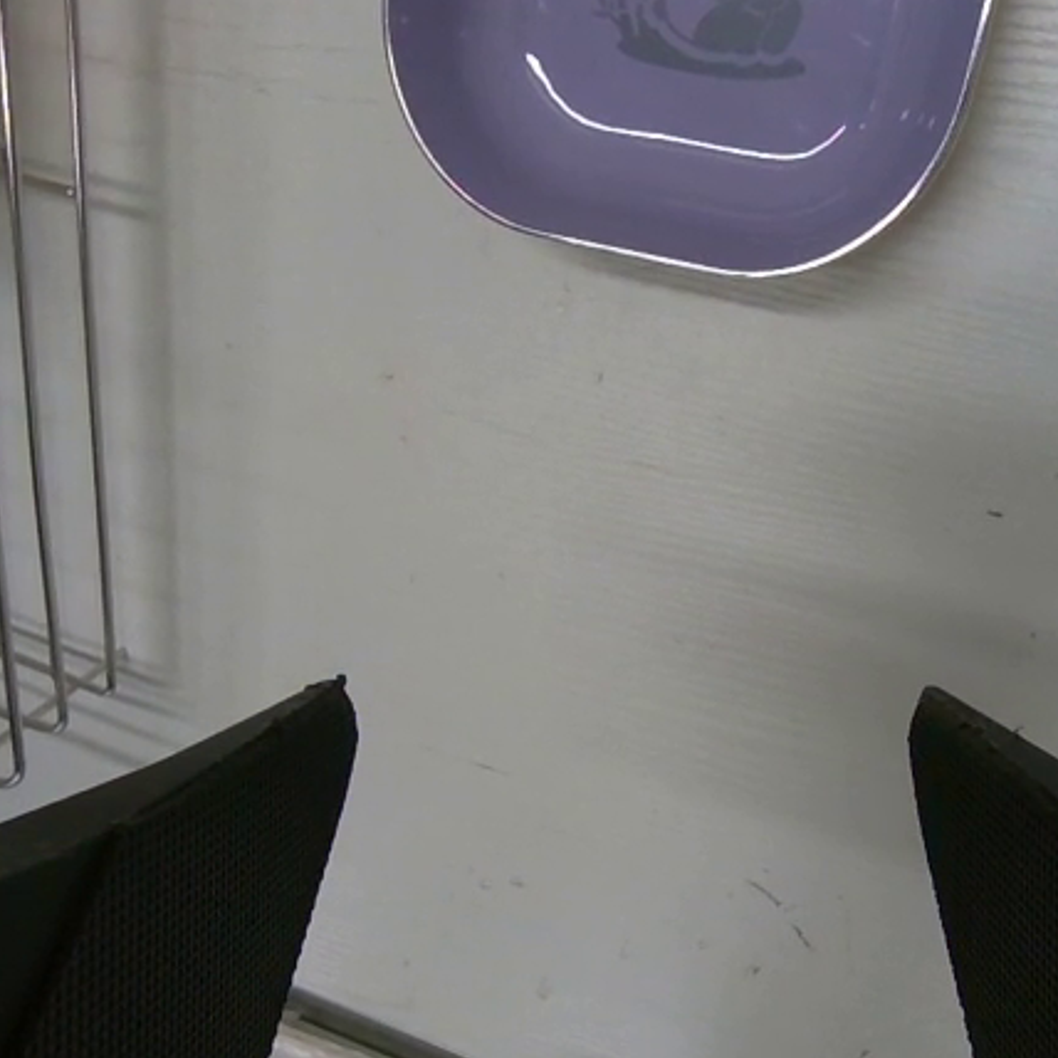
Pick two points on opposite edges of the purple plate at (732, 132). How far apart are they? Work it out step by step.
Actual size ≈ 13.4 cm
Edge pixels: (414, 132), (955, 132)
Size in the image = 955 − 414 = 541 px
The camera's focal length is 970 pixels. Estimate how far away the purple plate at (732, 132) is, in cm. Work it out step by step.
Depth = focal length × actual size / size in the image = 970 × 13.4 / 541 = 24.0 cm
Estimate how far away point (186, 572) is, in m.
0.39
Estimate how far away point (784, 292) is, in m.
0.28
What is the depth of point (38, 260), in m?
0.36
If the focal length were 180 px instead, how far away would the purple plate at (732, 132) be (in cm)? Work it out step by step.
Depth = focal length × actual size / size in the image = 180 × 13.4 / 541 = 4.5 cm
